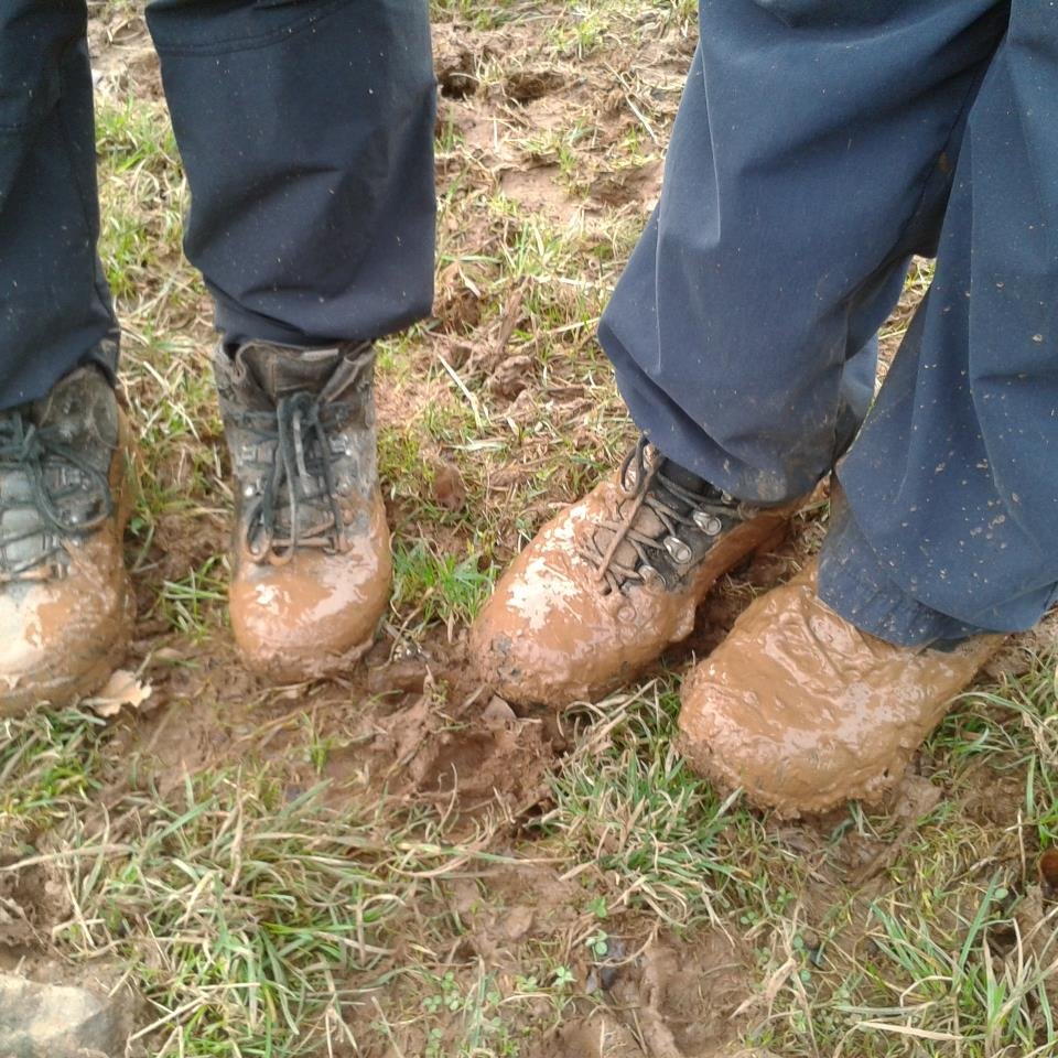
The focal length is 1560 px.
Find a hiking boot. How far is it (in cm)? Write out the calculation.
Location: (303, 507)
Edge pixels: (293, 348), (313, 676)
Apparent size = √((313 - 293)² + (676 - 348)²) = 329 px
Actual size ≈ 22.0 cm
Depth = focal length · actual size / apparent size = 1560 · 22.0 / 329 = 104.3 cm
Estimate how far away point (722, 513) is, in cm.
102.5
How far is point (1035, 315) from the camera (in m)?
0.771
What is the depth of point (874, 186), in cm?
80.4
